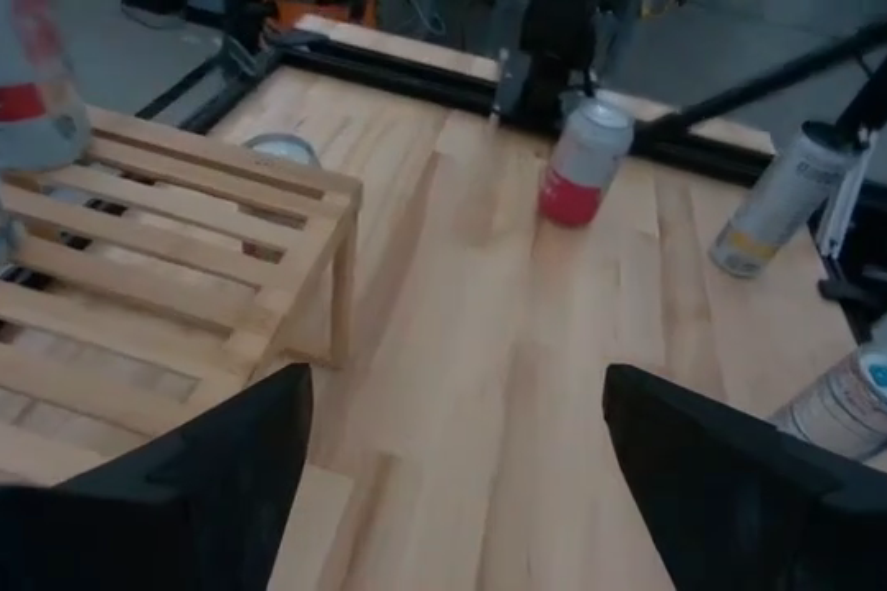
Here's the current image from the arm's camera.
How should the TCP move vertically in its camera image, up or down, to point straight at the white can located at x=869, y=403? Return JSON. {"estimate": "down"}
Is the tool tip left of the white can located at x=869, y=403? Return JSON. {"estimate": true}
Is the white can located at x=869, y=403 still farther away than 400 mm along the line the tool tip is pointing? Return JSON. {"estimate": false}
